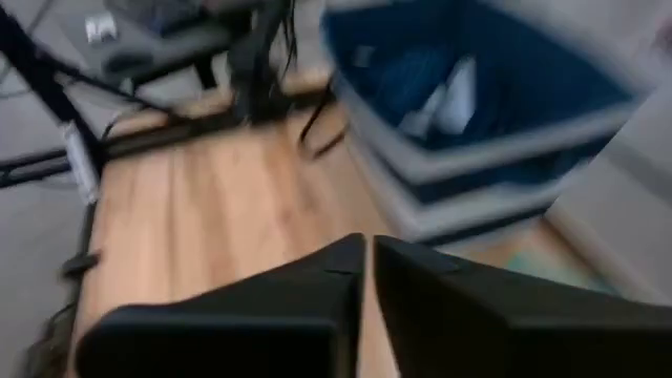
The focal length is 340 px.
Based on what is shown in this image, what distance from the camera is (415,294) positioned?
0.07 meters

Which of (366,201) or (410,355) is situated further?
(366,201)

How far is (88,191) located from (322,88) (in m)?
0.56

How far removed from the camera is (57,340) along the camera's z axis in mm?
448

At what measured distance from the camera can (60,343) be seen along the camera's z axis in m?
0.45

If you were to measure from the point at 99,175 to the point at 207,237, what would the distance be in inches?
12.57

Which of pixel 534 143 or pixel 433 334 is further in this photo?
pixel 534 143

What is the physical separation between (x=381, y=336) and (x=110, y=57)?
964mm

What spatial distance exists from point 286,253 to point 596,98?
1.569 ft

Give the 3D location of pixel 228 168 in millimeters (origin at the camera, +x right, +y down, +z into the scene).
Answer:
(-224, -48, 703)

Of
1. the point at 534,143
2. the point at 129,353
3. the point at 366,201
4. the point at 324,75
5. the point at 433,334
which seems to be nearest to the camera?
the point at 129,353

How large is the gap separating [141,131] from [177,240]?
0.34 metres

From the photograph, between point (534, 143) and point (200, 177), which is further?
point (200, 177)

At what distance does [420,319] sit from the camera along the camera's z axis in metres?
0.07

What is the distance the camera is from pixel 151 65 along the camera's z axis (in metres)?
0.88

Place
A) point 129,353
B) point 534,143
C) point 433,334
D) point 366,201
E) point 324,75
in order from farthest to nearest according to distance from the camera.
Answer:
point 324,75, point 366,201, point 534,143, point 433,334, point 129,353

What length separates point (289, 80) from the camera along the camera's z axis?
0.89m

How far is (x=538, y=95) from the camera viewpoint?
1.698 ft

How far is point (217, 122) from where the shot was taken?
76.9 cm

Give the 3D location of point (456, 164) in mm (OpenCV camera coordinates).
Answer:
(118, -27, 333)

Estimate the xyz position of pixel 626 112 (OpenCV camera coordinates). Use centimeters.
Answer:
(31.6, -8.6, 36.7)

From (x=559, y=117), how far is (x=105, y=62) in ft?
3.41

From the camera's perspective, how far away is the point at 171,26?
1.00 m
